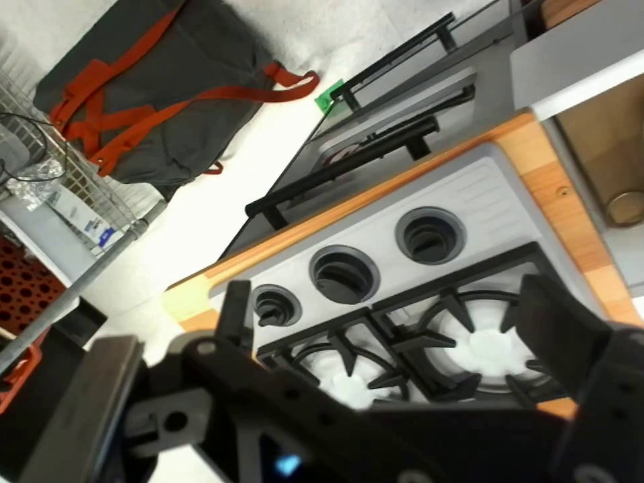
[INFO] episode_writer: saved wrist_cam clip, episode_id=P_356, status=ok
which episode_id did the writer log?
P_356

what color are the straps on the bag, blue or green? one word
Red

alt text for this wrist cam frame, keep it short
Gripper above a gas stove

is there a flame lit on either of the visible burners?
No

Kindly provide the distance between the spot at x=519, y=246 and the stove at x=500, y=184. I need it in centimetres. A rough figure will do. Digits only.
5

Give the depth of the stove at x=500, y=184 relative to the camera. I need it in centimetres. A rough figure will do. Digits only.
34

